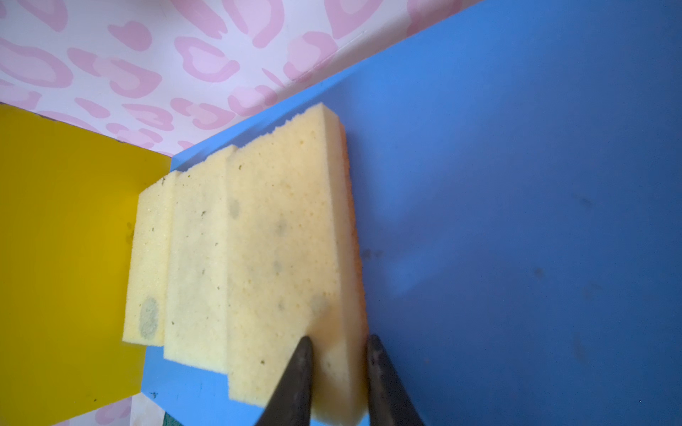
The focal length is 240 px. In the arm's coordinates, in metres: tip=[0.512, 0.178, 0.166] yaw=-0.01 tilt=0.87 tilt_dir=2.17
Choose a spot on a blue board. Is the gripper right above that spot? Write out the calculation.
Blue board: at (512, 120)
Spot straight below the gripper: (336, 350)
Gap right in the image ≈ 0.067 m
Gap up in the image ≈ 0.076 m
Image right, in the arm's axes = (cos(yaw), sin(yaw)) = (cos(-0.01), sin(-0.01)) = (1.000, -0.010)
Image up, in the arm's axes = (-sin(yaw), cos(yaw)) = (0.010, 1.000)
Move = gap right × image right + gap up × image up = 0.067 × (1.000, -0.010) + 0.076 × (0.010, 1.000) = (0.068, 0.075) m
Target = tip + move = (0.512, 0.178) + (0.068, 0.075) = (0.580, 0.253) m
Length of the move = √(0.068² + 0.075²) = 0.101 m
Lined up (within 0.02 m)? 0.101 ≥ 0.02, so no
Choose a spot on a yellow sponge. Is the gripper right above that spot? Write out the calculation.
Yellow sponge: at (295, 278)
Spot straight below the gripper: (336, 350)
Gap right in the image ≈ -0.012 m
Gap up in the image ≈ 0.026 m
Image right, in the arm's axes = (cos(yaw), sin(yaw)) = (cos(-0.01), sin(-0.01)) = (1.000, -0.010)
Image up, in the arm's axes = (-sin(yaw), cos(yaw)) = (0.010, 1.000)
Move = gap right × image right + gap up × image up = -0.012 × (1.000, -0.010) + 0.026 × (0.010, 1.000) = (-0.012, 0.026) m
Target = tip + move = (0.512, 0.178) + (-0.012, 0.026) = (0.500, 0.204) m
Length of the move = √((-0.012)² + 0.026²) = 0.029 m
Lined up (within 0.02 m)? 0.029 ≥ 0.02, so no
